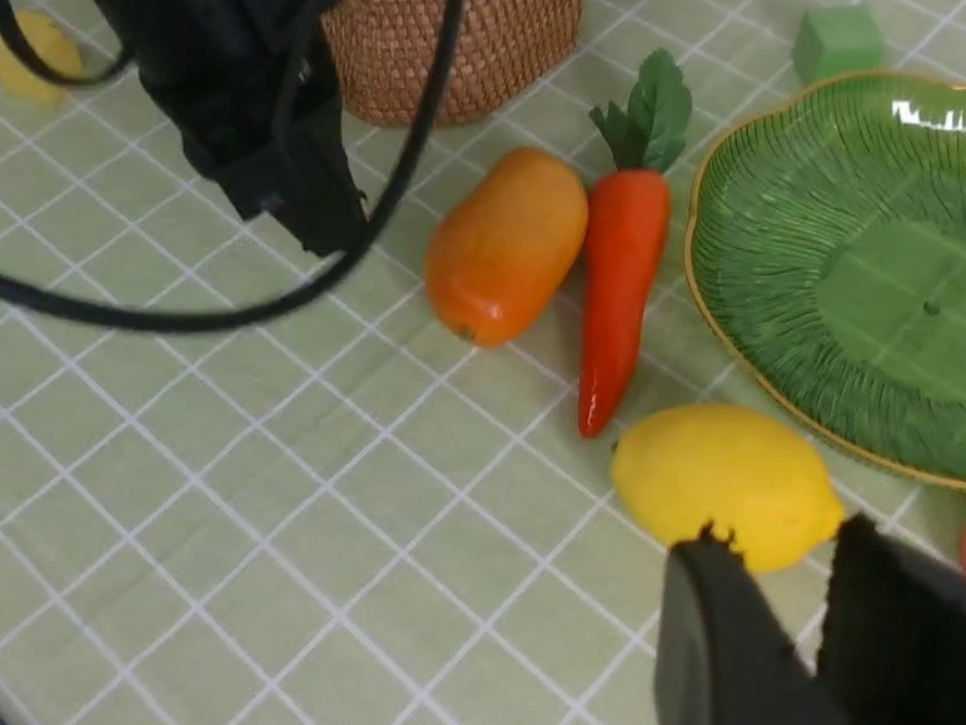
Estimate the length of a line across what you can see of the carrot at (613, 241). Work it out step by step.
Actual span ~ 3.8 cm
Opposite edges: (585, 236), (663, 251)
Span in the image = sqrt((663 - 585)**2 + (251 - 236)**2) = 79 px
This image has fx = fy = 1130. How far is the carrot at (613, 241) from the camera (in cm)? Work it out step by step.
Distance = focal length * actual span / span in the image = 1130 * 3.8 / 79 = 54.4 cm
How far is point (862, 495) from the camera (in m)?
0.505
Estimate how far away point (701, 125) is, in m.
0.642
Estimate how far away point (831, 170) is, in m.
0.595
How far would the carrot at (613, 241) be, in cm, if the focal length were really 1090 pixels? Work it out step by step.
Distance = focal length * actual span / span in the image = 1090 * 3.8 / 79 = 52.4 cm
